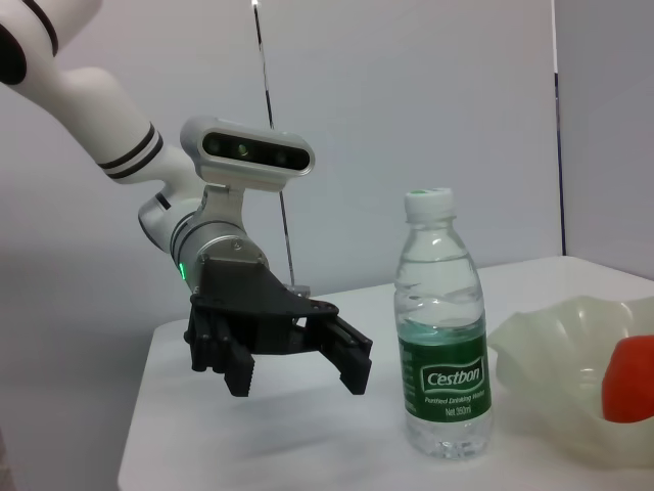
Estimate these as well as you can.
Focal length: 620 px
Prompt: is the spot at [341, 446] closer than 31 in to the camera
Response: Yes.

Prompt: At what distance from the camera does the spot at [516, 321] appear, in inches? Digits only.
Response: 19.4

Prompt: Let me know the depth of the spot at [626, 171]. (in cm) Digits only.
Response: 77.5

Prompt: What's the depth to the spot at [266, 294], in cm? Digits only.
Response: 39.3

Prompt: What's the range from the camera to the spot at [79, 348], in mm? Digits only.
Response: 828

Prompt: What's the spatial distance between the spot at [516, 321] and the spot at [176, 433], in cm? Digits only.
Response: 28.6

